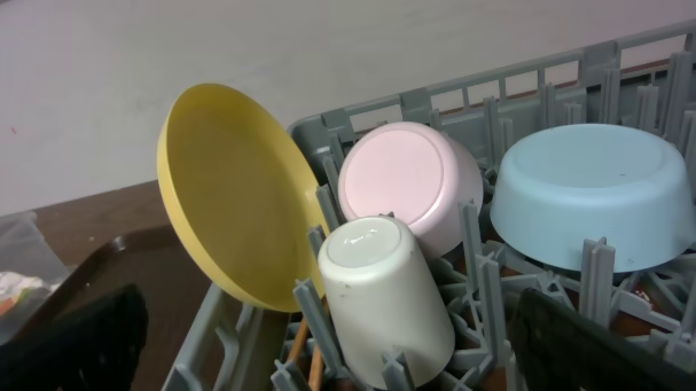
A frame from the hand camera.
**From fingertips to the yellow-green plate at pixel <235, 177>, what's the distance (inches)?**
8in.

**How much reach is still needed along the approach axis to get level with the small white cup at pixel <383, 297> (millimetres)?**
79mm.

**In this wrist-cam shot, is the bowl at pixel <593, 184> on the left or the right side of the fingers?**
Right.

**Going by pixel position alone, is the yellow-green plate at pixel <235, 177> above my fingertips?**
Yes.

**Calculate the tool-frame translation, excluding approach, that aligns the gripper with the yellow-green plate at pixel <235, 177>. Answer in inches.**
3in left / 2in down.

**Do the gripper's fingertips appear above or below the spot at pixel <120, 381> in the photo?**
Above.

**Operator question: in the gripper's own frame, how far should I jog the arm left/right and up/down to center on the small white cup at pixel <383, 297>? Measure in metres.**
0.03m right / 0.06m down.

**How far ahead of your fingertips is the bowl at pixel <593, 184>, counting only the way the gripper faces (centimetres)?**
13cm.

